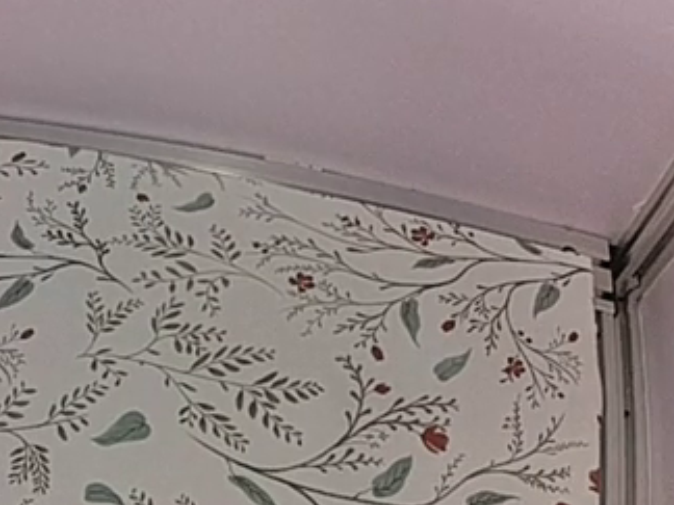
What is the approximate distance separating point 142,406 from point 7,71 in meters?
0.28

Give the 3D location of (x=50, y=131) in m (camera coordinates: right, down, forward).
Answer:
(-0.210, -0.094, 0.495)

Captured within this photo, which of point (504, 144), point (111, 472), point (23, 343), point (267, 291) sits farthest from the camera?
point (504, 144)

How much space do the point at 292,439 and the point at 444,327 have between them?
0.402 feet

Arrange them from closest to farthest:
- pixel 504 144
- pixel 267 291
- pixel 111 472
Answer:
pixel 111 472
pixel 267 291
pixel 504 144

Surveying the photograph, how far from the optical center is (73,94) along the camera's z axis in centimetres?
49.6

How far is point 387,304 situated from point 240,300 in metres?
0.09

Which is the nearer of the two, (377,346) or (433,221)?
(377,346)

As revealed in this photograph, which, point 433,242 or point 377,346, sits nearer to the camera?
point 377,346

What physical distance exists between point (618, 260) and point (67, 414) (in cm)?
40.8

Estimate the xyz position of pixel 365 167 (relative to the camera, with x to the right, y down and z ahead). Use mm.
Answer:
(21, -62, 515)

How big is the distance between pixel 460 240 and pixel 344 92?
0.415 ft

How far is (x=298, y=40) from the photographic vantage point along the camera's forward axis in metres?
0.44

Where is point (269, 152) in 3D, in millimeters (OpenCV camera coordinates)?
(-49, -73, 516)

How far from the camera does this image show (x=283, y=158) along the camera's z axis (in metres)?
0.52

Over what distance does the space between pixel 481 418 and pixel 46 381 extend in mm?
253

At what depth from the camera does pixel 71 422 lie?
0.36m

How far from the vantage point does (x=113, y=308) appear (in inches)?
16.18

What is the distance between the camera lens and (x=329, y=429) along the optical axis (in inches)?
15.13

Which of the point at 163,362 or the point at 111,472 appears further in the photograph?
the point at 163,362

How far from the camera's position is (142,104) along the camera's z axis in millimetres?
497

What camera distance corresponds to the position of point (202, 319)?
1.363 ft

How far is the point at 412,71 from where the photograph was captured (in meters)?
0.45
